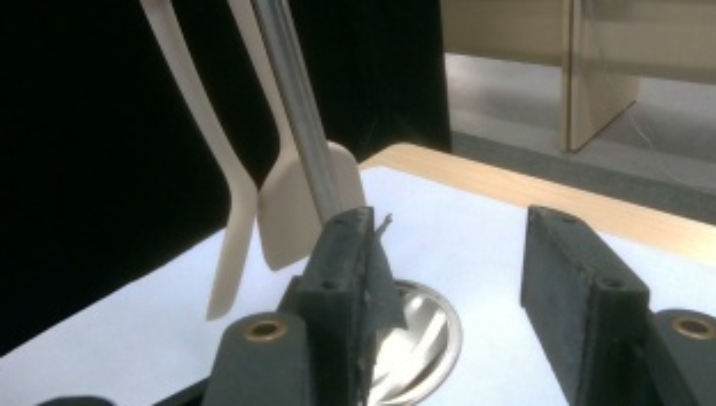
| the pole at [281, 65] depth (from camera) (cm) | 28.5 |
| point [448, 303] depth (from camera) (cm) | 41.9 |
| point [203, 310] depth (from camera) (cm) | 48.5 |
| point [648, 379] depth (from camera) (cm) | 6.7 |
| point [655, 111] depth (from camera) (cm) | 197.1 |
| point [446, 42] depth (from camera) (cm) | 205.0 |
